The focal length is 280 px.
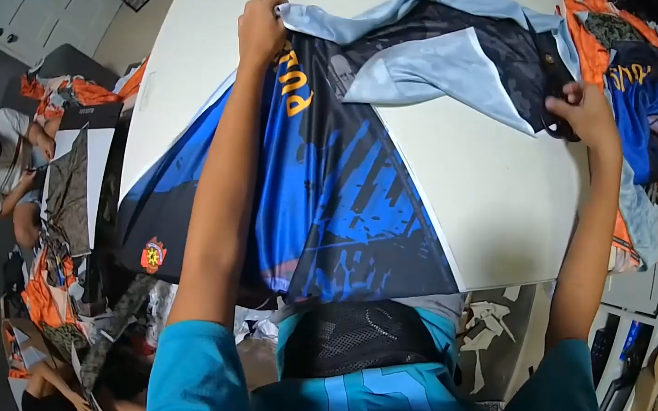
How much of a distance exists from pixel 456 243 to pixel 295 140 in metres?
0.23

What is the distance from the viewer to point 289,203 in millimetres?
325

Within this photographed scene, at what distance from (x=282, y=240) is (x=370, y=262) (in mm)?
103

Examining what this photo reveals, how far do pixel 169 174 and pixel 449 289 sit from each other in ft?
1.29

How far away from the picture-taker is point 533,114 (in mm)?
298

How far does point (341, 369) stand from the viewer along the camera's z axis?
0.31 metres

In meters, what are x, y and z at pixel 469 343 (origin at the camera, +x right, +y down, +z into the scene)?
(0.554, 0.560, 0.928)

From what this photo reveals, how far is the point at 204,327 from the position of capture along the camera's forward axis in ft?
0.67

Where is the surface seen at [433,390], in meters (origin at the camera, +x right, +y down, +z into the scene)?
(0.129, 0.237, 0.284)

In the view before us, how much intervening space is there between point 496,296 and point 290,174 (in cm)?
101.8

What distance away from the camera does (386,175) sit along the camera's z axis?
1.034ft

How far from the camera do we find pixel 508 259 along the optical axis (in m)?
0.28

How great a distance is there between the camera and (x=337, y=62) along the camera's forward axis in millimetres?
316

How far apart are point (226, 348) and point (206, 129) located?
28.0 centimetres

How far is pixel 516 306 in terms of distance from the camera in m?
0.93

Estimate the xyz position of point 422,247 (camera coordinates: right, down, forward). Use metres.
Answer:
(0.104, 0.047, 0.299)

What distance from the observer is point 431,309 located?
421 millimetres

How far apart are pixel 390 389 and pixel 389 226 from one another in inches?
8.21
